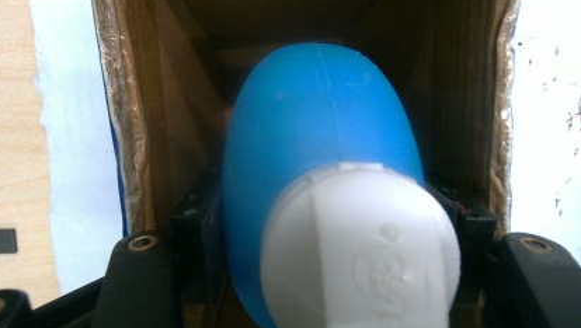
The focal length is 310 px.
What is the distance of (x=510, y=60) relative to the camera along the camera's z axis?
0.077m

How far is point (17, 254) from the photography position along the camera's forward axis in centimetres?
25.2

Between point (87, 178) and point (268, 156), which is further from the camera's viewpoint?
point (87, 178)

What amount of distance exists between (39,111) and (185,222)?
0.825ft

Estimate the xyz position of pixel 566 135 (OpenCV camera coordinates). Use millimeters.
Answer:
(230, -24, 254)

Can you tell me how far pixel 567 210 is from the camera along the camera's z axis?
26.1cm

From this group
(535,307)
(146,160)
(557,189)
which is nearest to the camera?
(535,307)

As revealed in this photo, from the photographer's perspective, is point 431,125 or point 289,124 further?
point 431,125

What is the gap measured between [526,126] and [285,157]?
27.2 centimetres

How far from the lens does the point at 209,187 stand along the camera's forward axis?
8.2cm

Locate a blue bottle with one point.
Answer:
(320,157)

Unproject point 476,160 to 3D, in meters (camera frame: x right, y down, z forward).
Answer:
(0.050, -0.001, 0.082)

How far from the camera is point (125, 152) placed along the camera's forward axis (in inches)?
2.89

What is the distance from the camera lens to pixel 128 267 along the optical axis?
0.199ft

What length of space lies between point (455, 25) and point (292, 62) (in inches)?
2.12

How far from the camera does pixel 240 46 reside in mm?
226

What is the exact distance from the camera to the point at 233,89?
23.4cm

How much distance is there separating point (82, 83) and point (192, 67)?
162 millimetres
